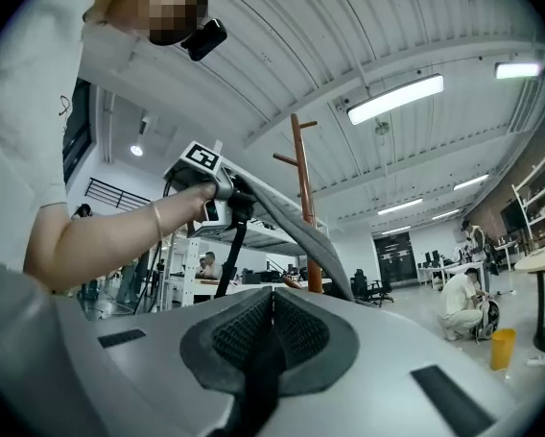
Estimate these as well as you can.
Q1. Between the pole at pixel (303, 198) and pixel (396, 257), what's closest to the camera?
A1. pole at pixel (303, 198)

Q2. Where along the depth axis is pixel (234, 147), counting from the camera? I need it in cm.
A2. 204.2

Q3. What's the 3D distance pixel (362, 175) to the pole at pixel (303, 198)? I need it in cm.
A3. 286.7

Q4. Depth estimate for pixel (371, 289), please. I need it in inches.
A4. 145.8

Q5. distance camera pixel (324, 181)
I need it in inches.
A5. 111.2

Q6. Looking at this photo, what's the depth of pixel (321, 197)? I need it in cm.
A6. 309.6

